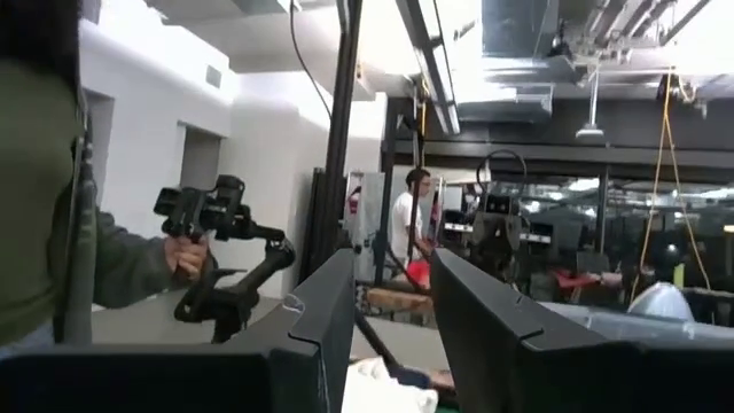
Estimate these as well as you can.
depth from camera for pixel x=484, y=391 about 7.3 cm
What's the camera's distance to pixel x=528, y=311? about 6.9 cm
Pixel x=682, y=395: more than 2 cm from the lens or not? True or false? true
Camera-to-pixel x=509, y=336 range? about 6.3 cm
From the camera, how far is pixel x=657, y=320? about 58.2 cm
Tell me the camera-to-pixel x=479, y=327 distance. about 7.4 cm
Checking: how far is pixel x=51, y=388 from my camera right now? about 3.3 cm
